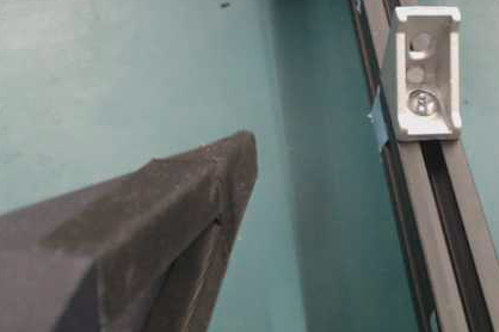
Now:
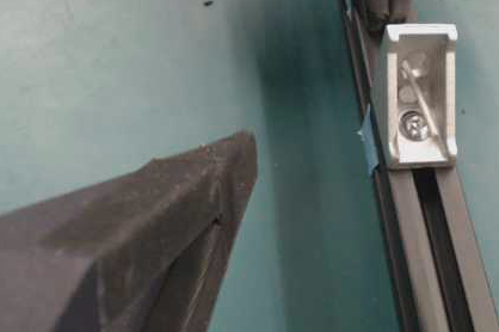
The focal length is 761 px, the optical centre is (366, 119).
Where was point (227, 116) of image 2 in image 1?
[244, 105]
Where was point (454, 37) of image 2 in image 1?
[457, 18]
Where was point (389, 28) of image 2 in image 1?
[398, 10]
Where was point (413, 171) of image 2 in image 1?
[421, 143]
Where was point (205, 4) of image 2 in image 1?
[223, 5]
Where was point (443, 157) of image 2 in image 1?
[448, 129]
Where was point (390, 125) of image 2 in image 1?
[399, 99]
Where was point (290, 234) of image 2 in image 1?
[305, 211]
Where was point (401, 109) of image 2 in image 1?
[409, 87]
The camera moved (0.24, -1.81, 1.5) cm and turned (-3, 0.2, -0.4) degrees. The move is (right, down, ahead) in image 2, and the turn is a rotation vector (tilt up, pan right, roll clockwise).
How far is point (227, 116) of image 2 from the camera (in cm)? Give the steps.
In image 1: (244, 105)
Lens distortion: small
Without the rotation = (244, 105) rotated by (3, -0.2, 0.4) degrees = (241, 64)
Shift in y = 64 - 116 = -52 px
Pixels from centre = 64 - 119 = -55 px
Depth = (focal length · move down - pixels from centre · move ahead) / shift = (761 · (-1.81) - (-55) · 1.5) / (-52) = (-1377.41 - (-82.5)) / (-52) = -1294.91 / (-52) = 24.9 cm
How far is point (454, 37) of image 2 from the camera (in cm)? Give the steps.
In image 1: (457, 18)
Lens distortion: small
Without the rotation = (457, 18) rotated by (3, -0.2, 0.4) degrees = (456, -22)
Shift in y = -22 - 37 = -59 px
Pixels from centre = -22 - 119 = -141 px
Depth = (focal length · move down - pixels from centre · move ahead) / shift = (761 · (-1.81) - (-141) · 1.5) / (-59) = (-1377.41 - (-211.5)) / (-59) = -1165.91 / (-59) = 19.8 cm
